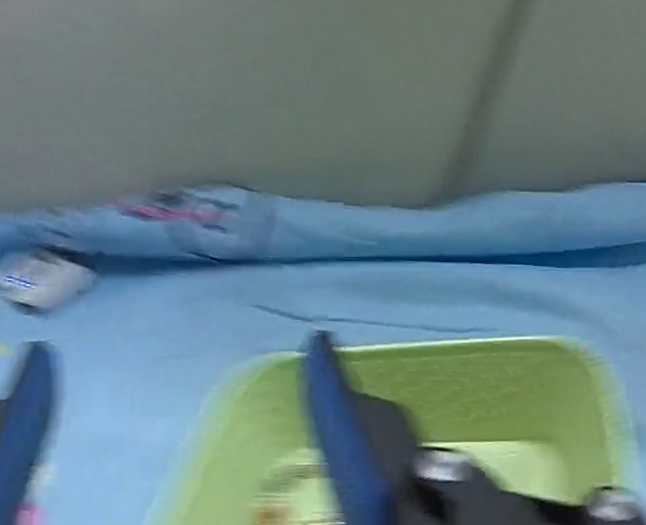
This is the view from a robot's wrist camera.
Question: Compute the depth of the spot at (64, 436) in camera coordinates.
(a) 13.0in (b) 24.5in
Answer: (a) 13.0in

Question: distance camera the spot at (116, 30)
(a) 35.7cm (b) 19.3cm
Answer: (a) 35.7cm

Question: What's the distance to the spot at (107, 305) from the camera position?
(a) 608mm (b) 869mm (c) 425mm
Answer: (c) 425mm

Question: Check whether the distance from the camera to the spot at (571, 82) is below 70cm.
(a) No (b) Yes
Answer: (b) Yes

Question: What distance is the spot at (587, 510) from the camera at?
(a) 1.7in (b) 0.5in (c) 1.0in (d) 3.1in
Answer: (d) 3.1in

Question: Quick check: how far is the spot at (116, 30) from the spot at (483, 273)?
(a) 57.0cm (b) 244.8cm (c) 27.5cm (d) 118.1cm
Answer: (c) 27.5cm

